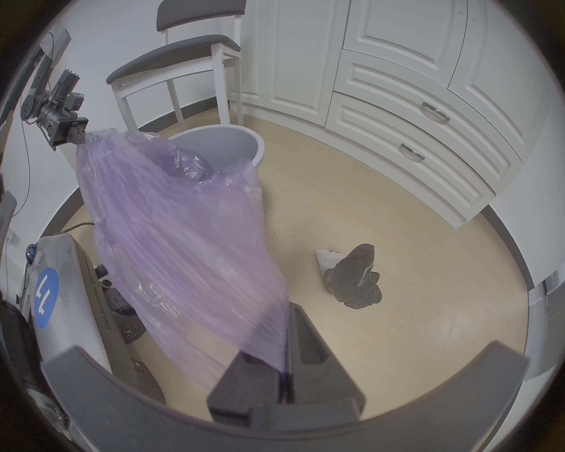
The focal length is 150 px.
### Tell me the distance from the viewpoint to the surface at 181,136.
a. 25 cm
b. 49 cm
a

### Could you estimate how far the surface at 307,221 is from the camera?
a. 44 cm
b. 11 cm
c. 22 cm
a

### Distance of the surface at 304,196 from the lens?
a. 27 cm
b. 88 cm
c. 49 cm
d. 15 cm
c

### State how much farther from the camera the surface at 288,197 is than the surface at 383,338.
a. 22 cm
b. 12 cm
a

